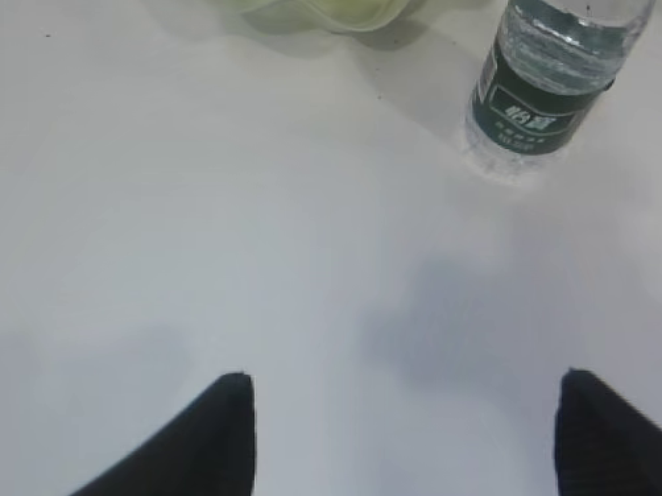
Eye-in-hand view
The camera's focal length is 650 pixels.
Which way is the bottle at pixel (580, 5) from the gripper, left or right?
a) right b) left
a
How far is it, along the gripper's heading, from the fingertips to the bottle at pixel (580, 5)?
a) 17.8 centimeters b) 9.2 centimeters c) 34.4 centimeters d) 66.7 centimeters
a
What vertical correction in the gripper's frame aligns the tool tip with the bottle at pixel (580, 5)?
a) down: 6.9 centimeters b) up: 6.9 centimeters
b
